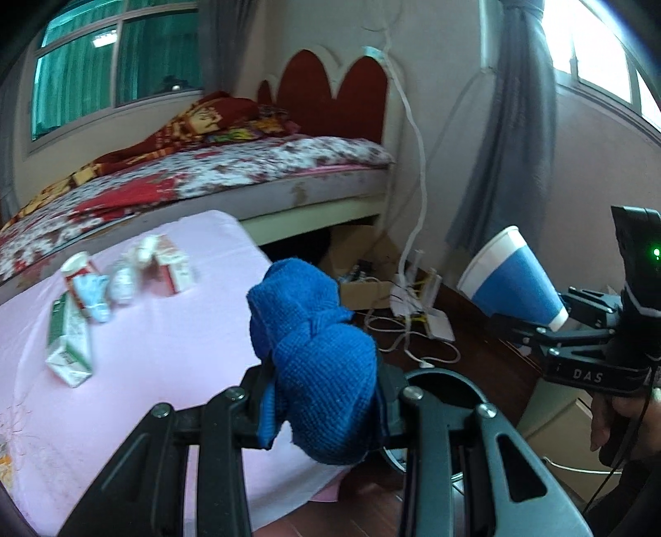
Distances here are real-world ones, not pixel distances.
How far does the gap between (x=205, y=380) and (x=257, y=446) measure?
17.8 centimetres

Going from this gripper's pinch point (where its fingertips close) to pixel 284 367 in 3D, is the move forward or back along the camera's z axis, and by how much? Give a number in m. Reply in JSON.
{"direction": "back", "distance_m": 0.044}

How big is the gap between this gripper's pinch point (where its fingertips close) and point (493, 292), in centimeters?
12.9

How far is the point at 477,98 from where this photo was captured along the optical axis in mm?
556

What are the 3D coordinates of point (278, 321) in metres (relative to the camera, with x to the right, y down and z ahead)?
(-0.018, 0.016, 0.098)

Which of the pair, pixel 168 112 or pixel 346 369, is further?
pixel 168 112

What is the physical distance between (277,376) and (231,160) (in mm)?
725

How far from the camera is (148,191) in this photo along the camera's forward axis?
19.29 inches

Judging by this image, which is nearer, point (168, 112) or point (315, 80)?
point (315, 80)

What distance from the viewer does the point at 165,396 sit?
188 mm

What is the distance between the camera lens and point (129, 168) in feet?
2.73

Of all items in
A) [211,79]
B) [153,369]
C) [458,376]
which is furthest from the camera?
[211,79]

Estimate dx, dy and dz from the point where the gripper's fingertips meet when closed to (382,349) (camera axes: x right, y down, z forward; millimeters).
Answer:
(191, 185, 658)

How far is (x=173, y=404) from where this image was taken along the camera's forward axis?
18.3 cm

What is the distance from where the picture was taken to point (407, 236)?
41.28 inches

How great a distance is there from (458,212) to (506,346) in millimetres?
581

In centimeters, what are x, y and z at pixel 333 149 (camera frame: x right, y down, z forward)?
(3.3, -44.7, 77.6)

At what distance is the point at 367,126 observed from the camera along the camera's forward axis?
3.028 feet

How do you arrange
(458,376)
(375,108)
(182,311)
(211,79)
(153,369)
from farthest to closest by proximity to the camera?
(211,79)
(375,108)
(458,376)
(182,311)
(153,369)

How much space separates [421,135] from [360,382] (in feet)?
3.31

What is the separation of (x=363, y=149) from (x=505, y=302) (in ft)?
2.73

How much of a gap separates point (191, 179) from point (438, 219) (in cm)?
85.4

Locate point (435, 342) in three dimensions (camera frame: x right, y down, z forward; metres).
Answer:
(0.395, 0.213, 0.814)

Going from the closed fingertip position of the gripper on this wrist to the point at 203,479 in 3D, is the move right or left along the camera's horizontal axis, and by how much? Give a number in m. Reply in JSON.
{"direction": "left", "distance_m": 0.028}

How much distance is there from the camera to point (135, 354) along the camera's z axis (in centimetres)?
21.9

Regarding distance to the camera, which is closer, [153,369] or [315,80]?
[153,369]

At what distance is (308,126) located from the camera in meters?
1.22
